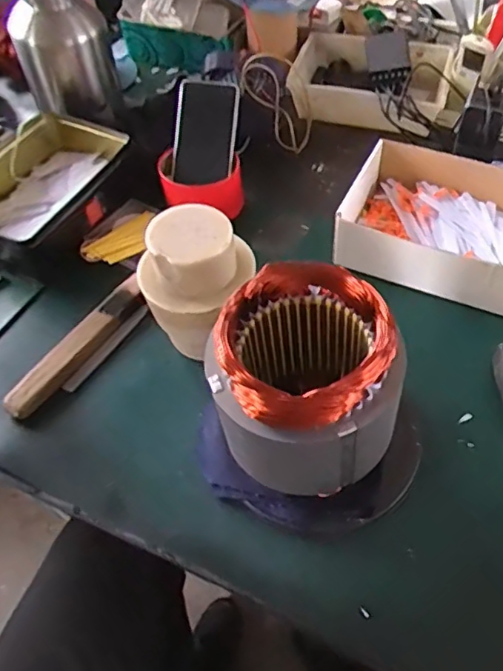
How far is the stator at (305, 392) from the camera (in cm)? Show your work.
Edge pixels: (305, 261), (305, 497)
True size ≈ 19.4 cm
Size in pixels = 497 - 261 = 236 px
Focal length ≈ 540 px
Depth = focal length · true size / size in pixels = 540 · 19.4 / 236 = 44.4 cm
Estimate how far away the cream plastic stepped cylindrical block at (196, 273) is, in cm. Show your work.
Edge pixels: (223, 213), (156, 323)
True size ≈ 13.0 cm
Size in pixels = √((223 - 156)² + (323 - 213)²) = 129 px
Depth = focal length · true size / size in pixels = 540 · 13.0 / 129 = 54.4 cm
